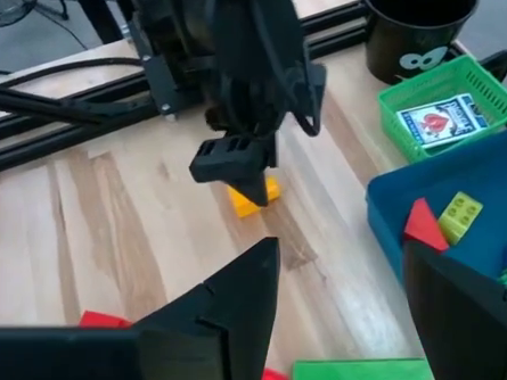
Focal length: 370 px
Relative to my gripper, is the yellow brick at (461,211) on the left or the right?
right
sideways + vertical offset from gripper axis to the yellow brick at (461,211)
right by 168 millimetres; down by 116 millimetres
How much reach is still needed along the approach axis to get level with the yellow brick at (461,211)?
295 millimetres
